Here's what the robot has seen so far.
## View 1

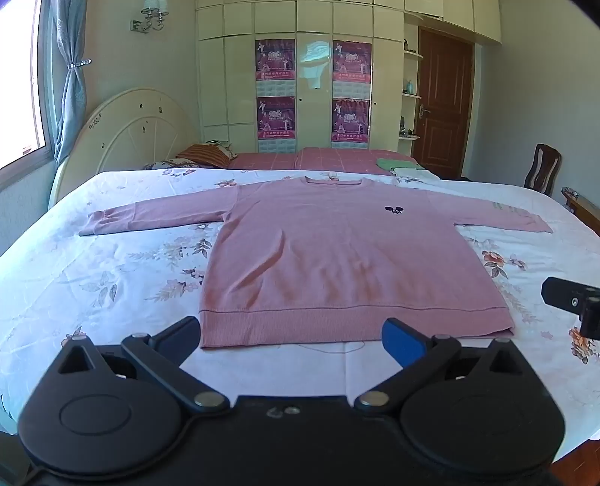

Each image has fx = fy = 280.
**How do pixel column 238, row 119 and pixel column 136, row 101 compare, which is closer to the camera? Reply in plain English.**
I'd say pixel column 136, row 101.

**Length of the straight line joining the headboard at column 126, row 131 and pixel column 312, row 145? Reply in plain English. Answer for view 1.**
About 1.82 meters, straight-line.

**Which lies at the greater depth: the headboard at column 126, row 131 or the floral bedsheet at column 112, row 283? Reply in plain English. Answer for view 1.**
Looks like the headboard.

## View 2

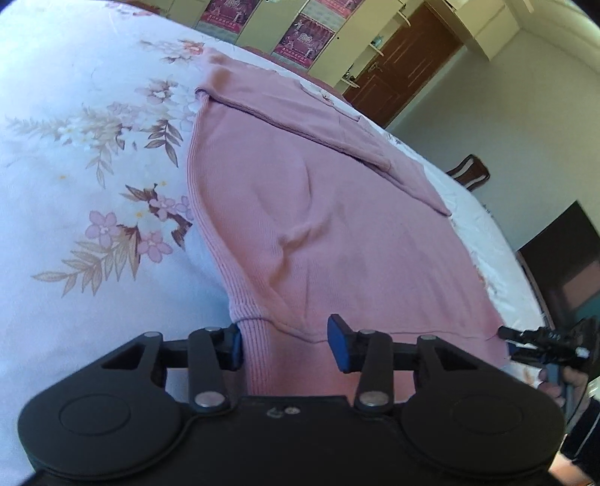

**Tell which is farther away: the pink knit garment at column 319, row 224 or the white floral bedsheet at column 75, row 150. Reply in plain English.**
Looks like the pink knit garment.

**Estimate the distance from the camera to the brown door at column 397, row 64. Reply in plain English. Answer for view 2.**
2.54 meters or so.

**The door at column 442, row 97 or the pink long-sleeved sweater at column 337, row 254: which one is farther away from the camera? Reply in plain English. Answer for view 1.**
Probably the door.

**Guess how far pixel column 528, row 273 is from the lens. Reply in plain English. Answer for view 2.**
1.52 meters or so.

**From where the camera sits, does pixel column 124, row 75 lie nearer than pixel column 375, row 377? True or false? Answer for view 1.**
false

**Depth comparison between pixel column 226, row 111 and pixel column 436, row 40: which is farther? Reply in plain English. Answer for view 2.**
Farther: pixel column 436, row 40

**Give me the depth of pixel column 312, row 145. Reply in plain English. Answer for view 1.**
Around 2.65 meters.

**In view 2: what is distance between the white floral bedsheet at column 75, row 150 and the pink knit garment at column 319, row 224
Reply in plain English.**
0.20 meters

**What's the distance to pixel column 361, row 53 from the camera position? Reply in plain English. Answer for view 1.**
Its depth is about 2.10 meters.

